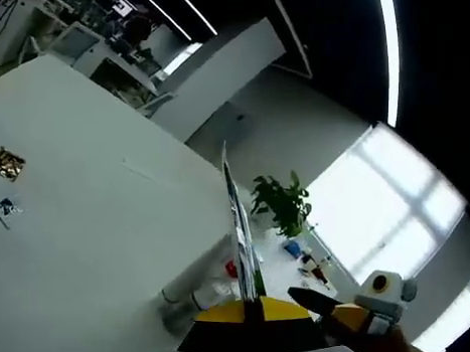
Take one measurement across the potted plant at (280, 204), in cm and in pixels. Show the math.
Real size ≈ 32.0 cm
Endpoints: (277, 181), (285, 235)
Size in pixels = √((285 − 277)² + (235 − 181)²) = 55 px
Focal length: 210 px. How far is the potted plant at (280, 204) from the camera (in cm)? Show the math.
Depth = focal length × real size / size in pixels = 210 × 32.0 / 55 = 122.2 cm
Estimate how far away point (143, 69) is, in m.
2.800
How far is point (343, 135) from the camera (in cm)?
270.4
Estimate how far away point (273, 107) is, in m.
3.371
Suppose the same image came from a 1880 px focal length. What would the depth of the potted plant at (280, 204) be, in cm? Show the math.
Depth = focal length × real size / size in pixels = 1880 × 32.0 / 55 = 1093.8 cm
